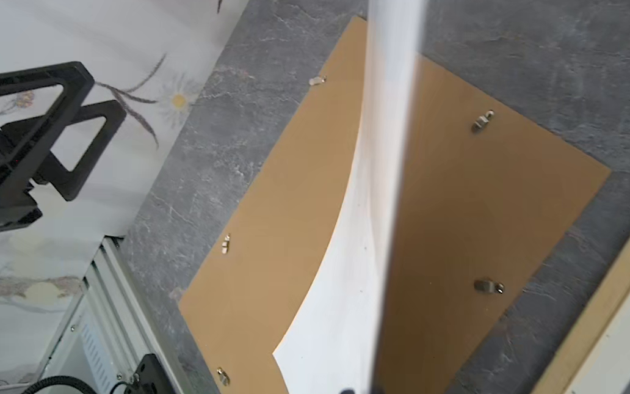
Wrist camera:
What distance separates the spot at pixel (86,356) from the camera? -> about 0.667 meters
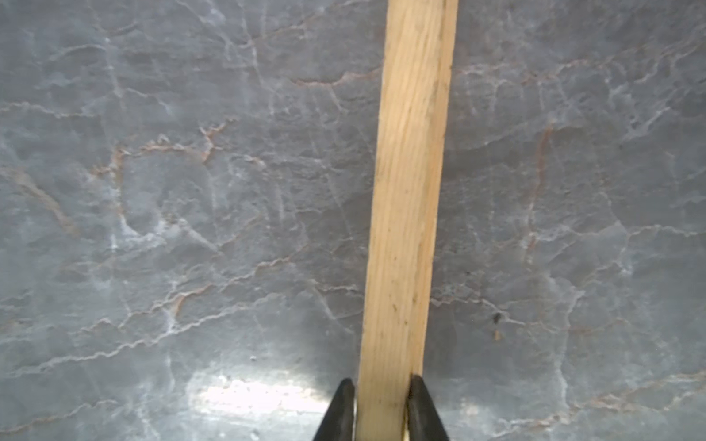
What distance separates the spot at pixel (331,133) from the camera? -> about 0.098 meters
